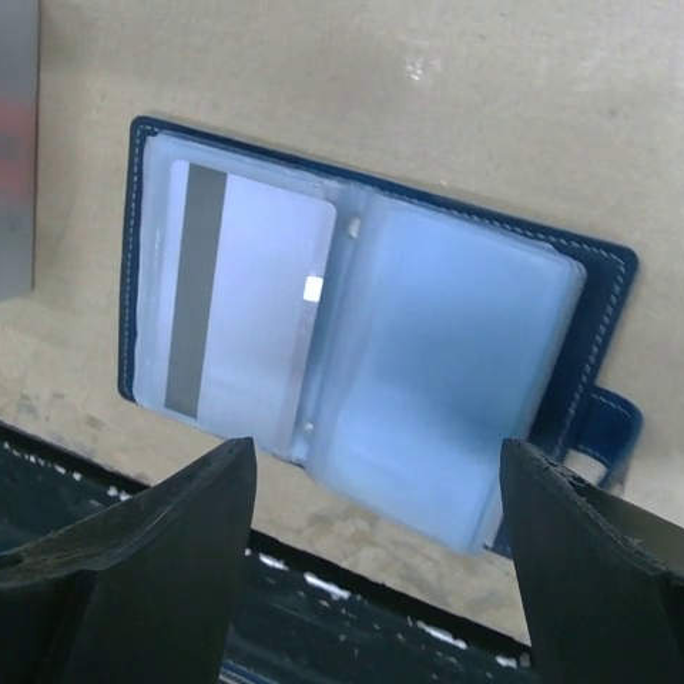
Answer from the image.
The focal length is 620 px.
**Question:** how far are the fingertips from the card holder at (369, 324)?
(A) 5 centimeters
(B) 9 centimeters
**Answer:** A

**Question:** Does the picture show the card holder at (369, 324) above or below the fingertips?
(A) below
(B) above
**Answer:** B

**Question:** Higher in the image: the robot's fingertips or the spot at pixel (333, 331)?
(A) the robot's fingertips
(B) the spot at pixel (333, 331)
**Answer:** B

